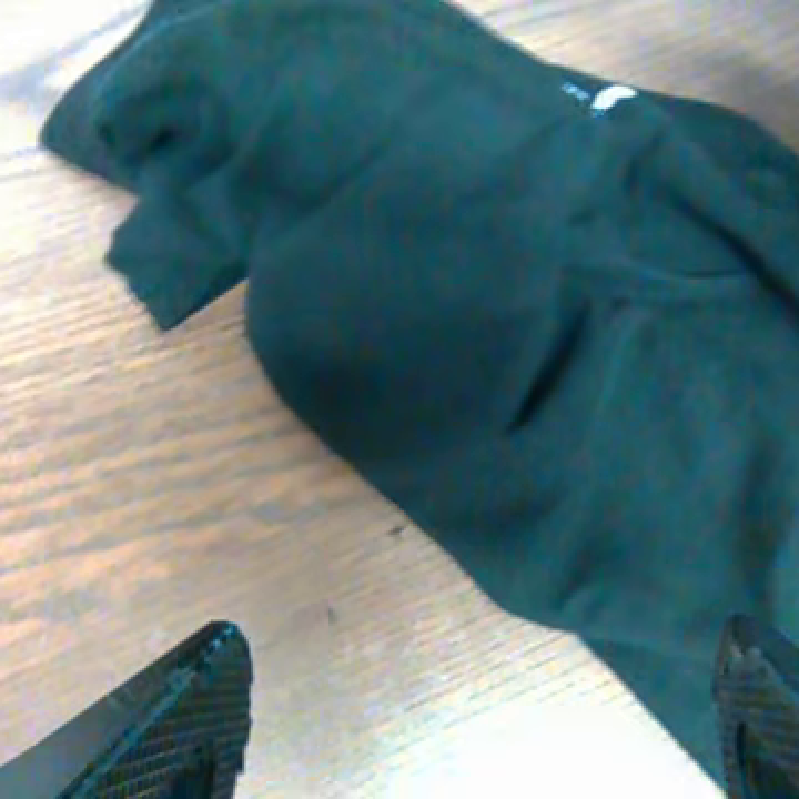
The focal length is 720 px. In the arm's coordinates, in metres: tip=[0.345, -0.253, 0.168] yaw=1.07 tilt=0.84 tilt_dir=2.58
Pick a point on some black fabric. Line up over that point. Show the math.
Black fabric: at (553, 263)
Where the gripper would land: (428, 678)
Gap right in the picture ≈ 0.043 m
Gap up in the picture ≈ 0.147 m
Picture right, in the arm's axes = (cos(yaw), sin(yaw)) = (cos(1.07), sin(1.07)) = (0.480, 0.877)
Picture up, in the arm's axes = (-sin(yaw), cos(yaw)) = (-0.877, 0.480)
Move = gap right · picture right + gap up · picture up = 0.043 · (0.480, 0.877) + 0.147 · (-0.877, 0.480) = (-0.108, 0.108) m
Target = tip + move = (0.345, -0.253) + (-0.108, 0.108) = (0.237, -0.145) m
Length of the move = √((-0.108)² + 0.108²) = 0.153 m
Lined up before the move (within 0.02 m)? 0.153 ≥ 0.02, so no
